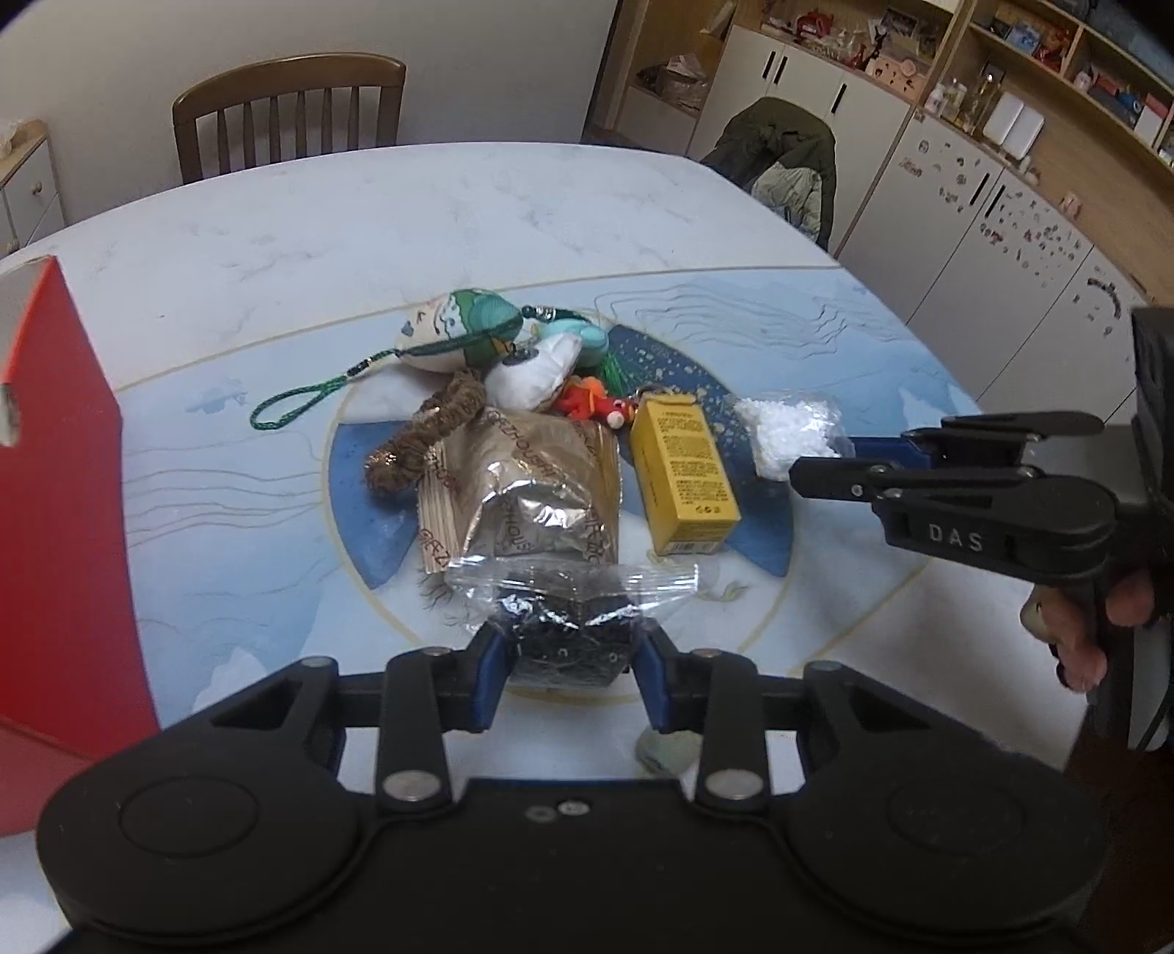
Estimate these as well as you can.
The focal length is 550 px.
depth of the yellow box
The depth is 22.5 cm.
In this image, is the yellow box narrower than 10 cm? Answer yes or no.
Yes.
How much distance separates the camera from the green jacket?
Approximately 122.8 cm.
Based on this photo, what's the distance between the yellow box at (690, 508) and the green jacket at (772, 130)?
About 154.5 cm apart.
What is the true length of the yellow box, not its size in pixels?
close to 7.8 cm
